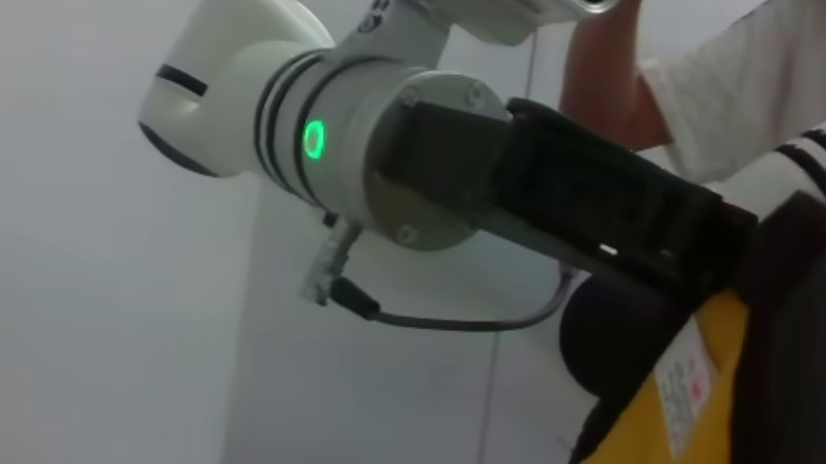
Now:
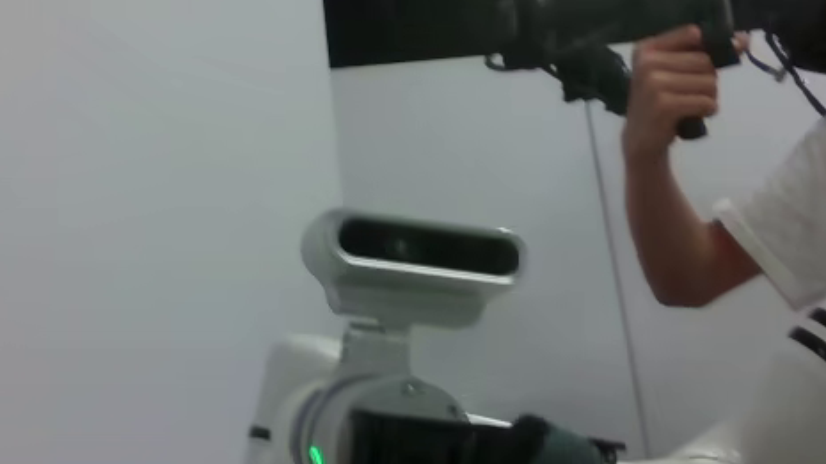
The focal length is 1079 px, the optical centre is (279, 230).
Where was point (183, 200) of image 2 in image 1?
out of view
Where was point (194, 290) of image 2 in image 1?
out of view
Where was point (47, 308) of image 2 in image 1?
out of view
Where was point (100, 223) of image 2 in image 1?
out of view
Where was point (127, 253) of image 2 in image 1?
out of view
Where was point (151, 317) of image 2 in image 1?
[57, 7]
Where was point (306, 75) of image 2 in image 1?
out of view
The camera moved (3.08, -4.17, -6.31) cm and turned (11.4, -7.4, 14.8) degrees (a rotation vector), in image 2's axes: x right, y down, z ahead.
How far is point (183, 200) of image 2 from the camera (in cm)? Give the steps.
In image 1: out of view, so can't triangulate
Depth by eye ≈ 94.0 cm
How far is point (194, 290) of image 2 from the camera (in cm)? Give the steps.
In image 1: out of view, so can't triangulate
Depth by eye ≈ 91.4 cm
